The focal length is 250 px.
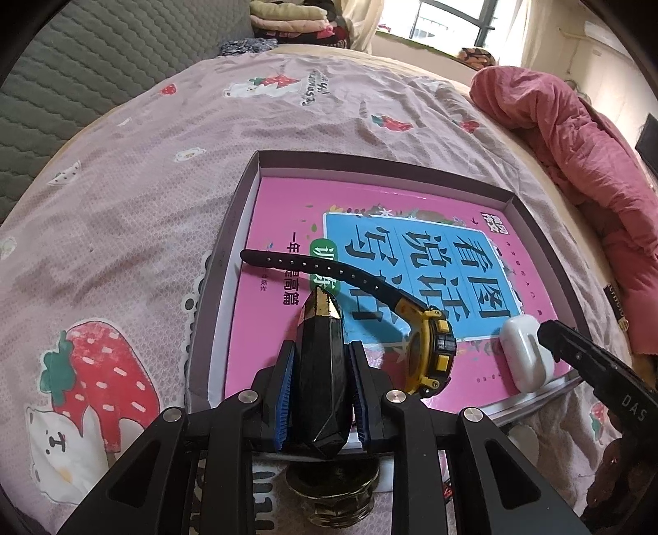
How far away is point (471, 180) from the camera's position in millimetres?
234

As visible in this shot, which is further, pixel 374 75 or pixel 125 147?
pixel 374 75

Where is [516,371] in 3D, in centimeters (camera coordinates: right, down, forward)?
(13.3, 6.3, 13.1)

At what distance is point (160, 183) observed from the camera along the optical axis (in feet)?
0.660

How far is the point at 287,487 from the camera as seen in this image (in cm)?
10.0

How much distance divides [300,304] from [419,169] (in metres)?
0.184

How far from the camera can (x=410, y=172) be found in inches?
9.08

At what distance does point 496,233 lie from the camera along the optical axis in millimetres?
229

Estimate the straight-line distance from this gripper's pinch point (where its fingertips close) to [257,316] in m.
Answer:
0.046

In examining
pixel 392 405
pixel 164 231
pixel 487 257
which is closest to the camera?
pixel 392 405

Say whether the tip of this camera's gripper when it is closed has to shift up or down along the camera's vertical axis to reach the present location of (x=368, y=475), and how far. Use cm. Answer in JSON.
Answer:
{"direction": "down", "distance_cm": 5.1}

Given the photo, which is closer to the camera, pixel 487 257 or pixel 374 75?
pixel 487 257

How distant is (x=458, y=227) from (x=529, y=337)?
0.129 m

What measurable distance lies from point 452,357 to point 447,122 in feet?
1.754

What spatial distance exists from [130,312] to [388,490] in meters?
0.194

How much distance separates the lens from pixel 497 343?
15.5 centimetres

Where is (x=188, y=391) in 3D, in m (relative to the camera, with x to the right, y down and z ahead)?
(-0.059, 0.047, 0.091)

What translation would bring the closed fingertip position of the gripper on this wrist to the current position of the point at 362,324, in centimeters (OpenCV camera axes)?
(2.3, -0.8, 2.3)

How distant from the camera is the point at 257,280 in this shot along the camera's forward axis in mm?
162

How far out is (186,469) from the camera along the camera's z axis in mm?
53

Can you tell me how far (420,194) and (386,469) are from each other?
0.245 metres

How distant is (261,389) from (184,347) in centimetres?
7.7

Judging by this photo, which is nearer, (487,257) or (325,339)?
(325,339)

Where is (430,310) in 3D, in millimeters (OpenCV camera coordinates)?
(54, 15, 122)

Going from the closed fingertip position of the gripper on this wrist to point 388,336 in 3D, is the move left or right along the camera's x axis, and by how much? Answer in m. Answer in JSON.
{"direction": "right", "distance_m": 0.039}

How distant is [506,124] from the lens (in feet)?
1.991

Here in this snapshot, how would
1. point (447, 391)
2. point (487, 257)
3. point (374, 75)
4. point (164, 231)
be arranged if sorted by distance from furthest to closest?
point (374, 75)
point (487, 257)
point (164, 231)
point (447, 391)
